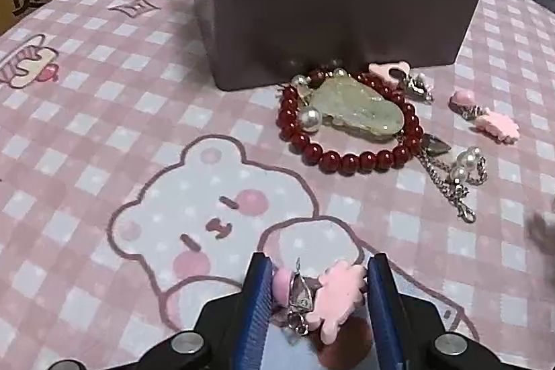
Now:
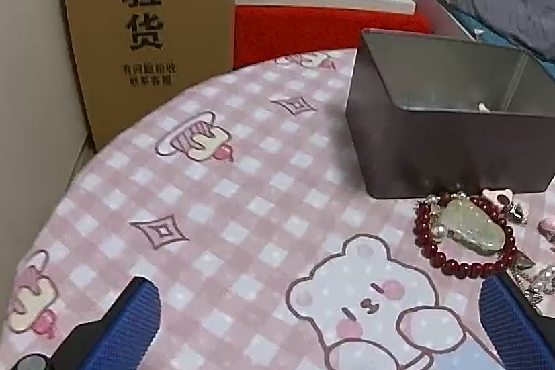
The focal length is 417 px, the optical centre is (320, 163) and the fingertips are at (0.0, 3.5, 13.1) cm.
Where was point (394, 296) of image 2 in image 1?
[253, 211]
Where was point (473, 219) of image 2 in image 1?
[357, 98]
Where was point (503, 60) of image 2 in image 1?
out of view
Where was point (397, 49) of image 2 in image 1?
out of view
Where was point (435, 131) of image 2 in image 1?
out of view
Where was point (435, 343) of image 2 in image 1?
[319, 269]
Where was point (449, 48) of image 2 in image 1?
out of view
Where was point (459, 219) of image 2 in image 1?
[338, 101]
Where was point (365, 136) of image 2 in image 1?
[209, 19]
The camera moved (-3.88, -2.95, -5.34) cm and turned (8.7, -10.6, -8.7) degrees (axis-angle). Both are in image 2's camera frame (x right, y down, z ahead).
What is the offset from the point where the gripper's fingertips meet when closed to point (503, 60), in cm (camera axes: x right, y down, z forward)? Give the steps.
Match in image 1: out of view, so can't triangulate
Depth by eye ≈ 30.1 cm
Right of the camera ≈ 14.5 cm
Down from the camera ≈ -8.2 cm
From the fingertips = (right, down, depth) − fingertips = (14.5, -8.2, 30.1) − (0.0, 3.5, 13.1) = (14.5, -11.7, 17.0) cm
If I closed now, would that point be between the fingertips? no
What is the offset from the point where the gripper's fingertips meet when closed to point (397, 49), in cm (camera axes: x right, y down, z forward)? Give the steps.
Match in image 1: out of view, so can't triangulate
Depth by eye ≈ 28.4 cm
Right of the camera ≈ 5.4 cm
Down from the camera ≈ -8.1 cm
From the fingertips = (right, down, depth) − fingertips = (5.4, -8.1, 28.4) − (0.0, 3.5, 13.1) = (5.4, -11.6, 15.3) cm
If I closed now, would that point be between the fingertips? no
